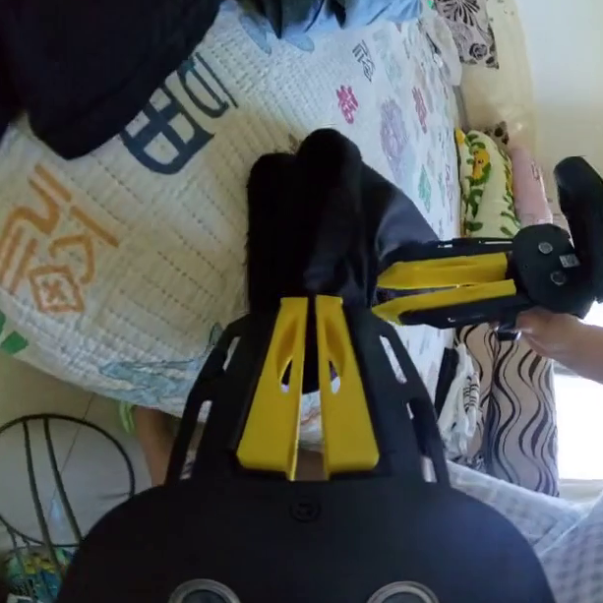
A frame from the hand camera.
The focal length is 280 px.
Question: Find the depth of the spot at pixel (114, 121). Answer in mm. Use a full sentence.
Answer: From the viewpoint of this photo, the spot at pixel (114, 121) is 69 mm away.

Question: how far is it the spot at pixel (114, 121) to the spot at pixel (519, 366)
Answer in mm. Reply in plain English.
Answer: Straight-line distance, the spot at pixel (114, 121) to the spot at pixel (519, 366): 1232 mm.

Question: How far away does the spot at pixel (367, 339) sit from the point where this was shot in mm? Use a full sentence.
Answer: Along the camera's viewing axis, the spot at pixel (367, 339) is 95 mm out.

Question: How distant is the spot at pixel (367, 339) from the spot at pixel (222, 461) in mm? Use a full sentence.
Answer: The distance from the spot at pixel (222, 461) to the spot at pixel (367, 339) is 61 mm.

Question: From where the camera stands, is the spot at pixel (240, 183) or the spot at pixel (519, 366) closer? Use a full sentence.
Answer: Comparing how far the spot at pixel (240, 183) and the spot at pixel (519, 366) are from the camera, the nearer is the spot at pixel (240, 183).

